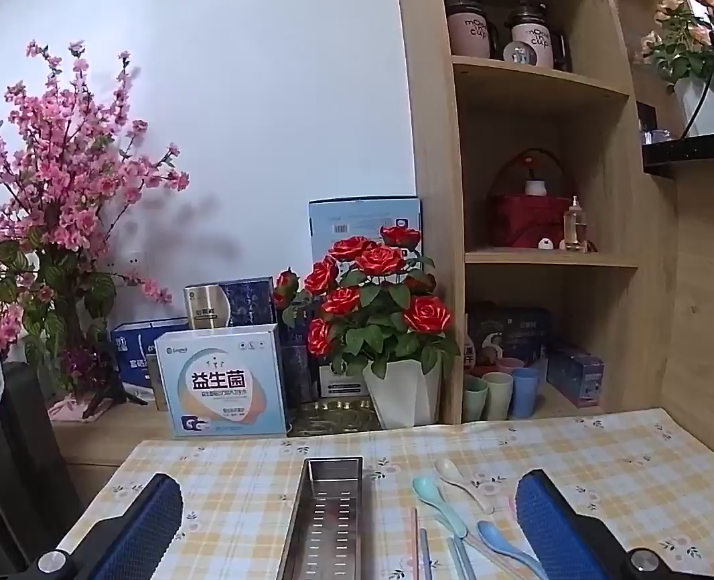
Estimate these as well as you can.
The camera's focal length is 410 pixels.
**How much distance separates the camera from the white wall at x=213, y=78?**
40.4 inches

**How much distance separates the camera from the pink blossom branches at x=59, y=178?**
29.4 inches

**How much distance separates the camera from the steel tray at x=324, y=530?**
20.2 inches

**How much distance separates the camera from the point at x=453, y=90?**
26.8 inches

